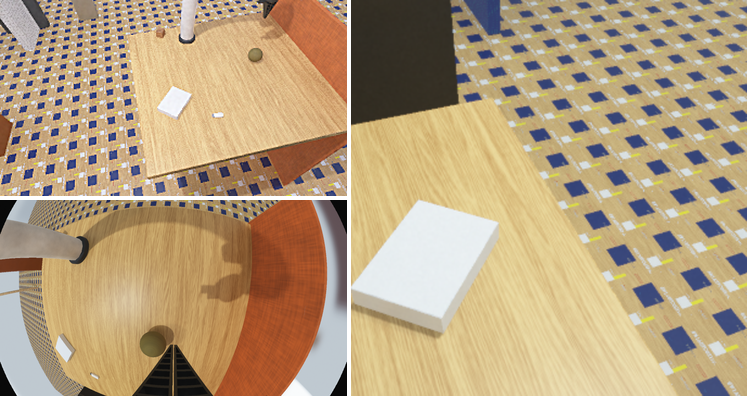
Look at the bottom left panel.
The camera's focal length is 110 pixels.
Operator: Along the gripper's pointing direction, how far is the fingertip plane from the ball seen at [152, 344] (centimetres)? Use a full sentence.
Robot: The gripper's remaining advance to be level with the ball seen at [152, 344] is 10.7 cm.
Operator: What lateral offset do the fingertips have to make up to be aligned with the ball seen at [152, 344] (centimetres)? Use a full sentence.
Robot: Laterally, the ball seen at [152, 344] lies away from the gripper tips by 4.6 cm to the left.
